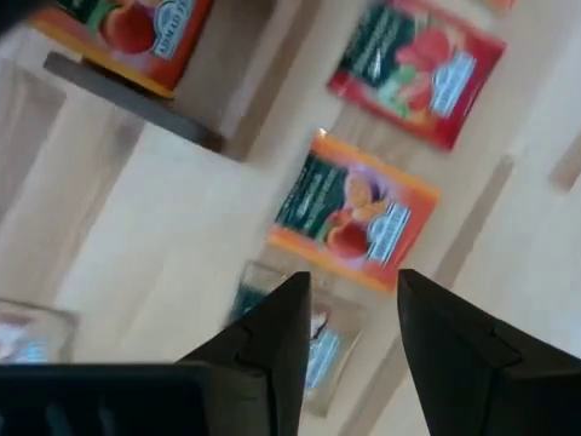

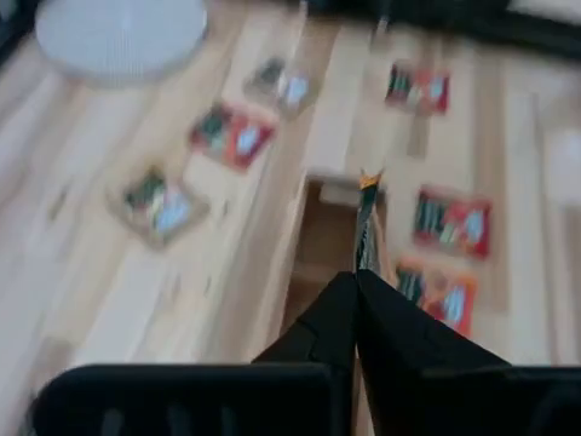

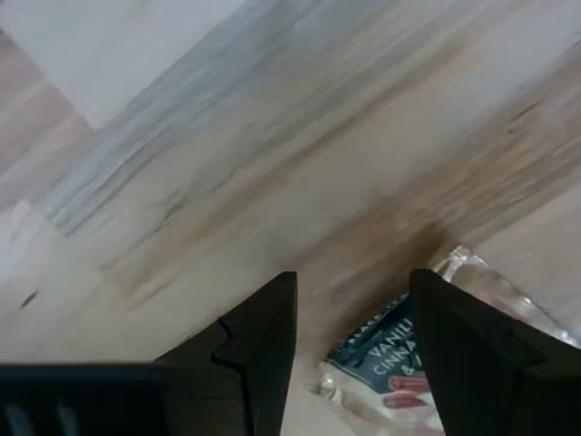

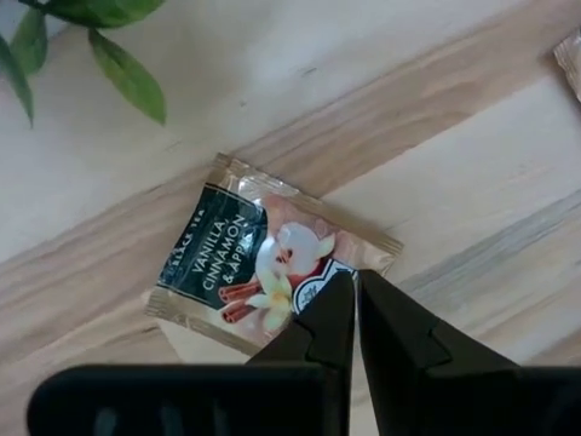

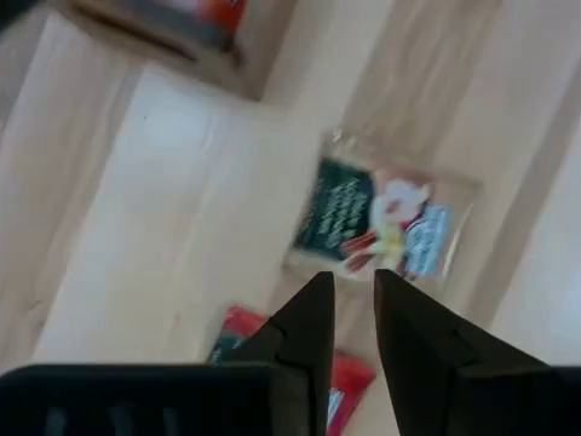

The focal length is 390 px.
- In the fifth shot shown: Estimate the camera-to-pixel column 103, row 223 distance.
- Approx. 18.0 cm.
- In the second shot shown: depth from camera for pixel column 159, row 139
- Approx. 42.5 cm.
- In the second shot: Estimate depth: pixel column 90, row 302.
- Approx. 34.2 cm.
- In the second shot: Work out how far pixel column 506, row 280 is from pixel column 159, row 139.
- Approx. 37.6 cm.
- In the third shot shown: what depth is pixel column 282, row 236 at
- Approx. 11.0 cm.
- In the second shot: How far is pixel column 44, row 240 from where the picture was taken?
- Approx. 36.8 cm.
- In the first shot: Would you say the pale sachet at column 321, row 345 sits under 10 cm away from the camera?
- No.
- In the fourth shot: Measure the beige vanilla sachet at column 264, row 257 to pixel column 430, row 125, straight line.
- Approx. 7.7 cm.
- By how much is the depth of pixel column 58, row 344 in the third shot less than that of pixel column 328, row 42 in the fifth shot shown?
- 4.2 cm.
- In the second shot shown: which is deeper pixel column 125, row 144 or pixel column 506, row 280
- Pixel column 125, row 144.
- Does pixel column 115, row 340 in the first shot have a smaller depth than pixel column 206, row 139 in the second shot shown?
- Yes.
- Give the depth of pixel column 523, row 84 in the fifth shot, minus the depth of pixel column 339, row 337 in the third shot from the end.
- 4.9 cm.
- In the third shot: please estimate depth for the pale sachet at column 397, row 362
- Approx. 12.1 cm.
